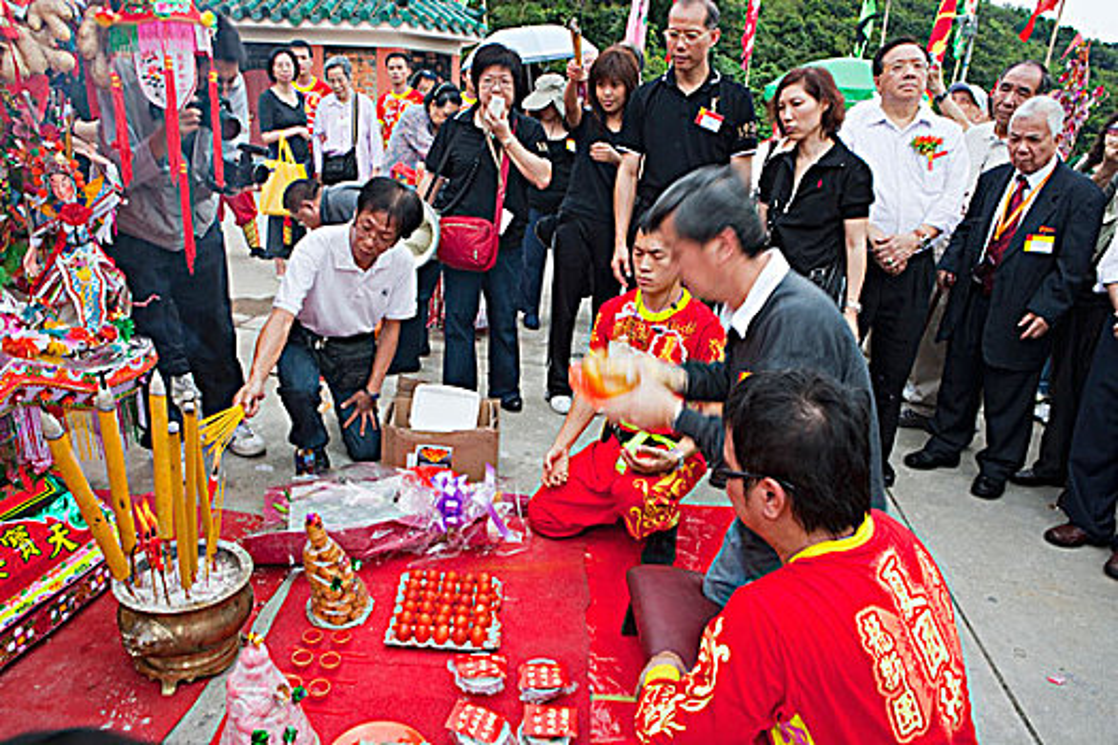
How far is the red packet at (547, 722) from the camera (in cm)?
191.6
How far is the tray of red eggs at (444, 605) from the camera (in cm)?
235.2
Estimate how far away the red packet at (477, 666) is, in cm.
209.0
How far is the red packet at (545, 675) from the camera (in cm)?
206.1
